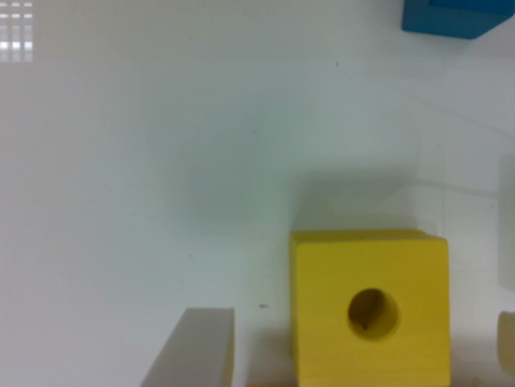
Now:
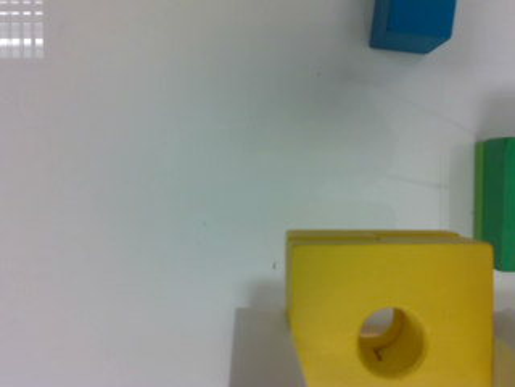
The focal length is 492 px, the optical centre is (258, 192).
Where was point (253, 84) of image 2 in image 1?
[254, 77]
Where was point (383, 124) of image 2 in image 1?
[419, 128]
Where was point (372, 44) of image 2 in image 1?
[406, 26]
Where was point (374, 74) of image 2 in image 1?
[407, 65]
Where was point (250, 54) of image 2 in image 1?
[250, 38]
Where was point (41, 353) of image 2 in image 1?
out of view
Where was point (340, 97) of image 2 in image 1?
[364, 94]
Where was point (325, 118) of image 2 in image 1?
[345, 120]
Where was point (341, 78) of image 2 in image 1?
[366, 69]
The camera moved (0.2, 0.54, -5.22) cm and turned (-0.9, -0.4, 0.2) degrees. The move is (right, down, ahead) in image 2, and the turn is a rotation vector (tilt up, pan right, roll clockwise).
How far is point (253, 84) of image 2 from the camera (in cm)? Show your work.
Same point in image 1: (254, 77)
Lens distortion: small
Without the rotation = (254, 77) rotated by (0.9, 0.4, -0.2) degrees = (257, 69)
Shift in y = 69 − 84 = -15 px
Pixels from centre = 69 − 192 = -123 px
Depth = (focal length × move down − pixels from centre × move ahead) / shift = (492 × 0.54 − (-123) × (-5.22)) / (-15) = (265.68 − 642.06) / (-15) = -376.38 / (-15) = 25.1 cm
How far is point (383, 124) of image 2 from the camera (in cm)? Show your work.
Same point in image 1: (419, 128)
Lens distortion: small
Without the rotation = (419, 128) rotated by (0.9, 0.4, -0.2) degrees = (423, 119)
Shift in x = 423 − 383 = 40 px
Pixels from centre = 423 − 258 = 165 px
Depth = (focal length × move right − pixels from centre × move ahead) / shift = (492 × 0.2 − 165 × (-5.22)) / 40 = (98.4 − (-861.3)) / 40 = 959.7 / 40 = 24.0 cm
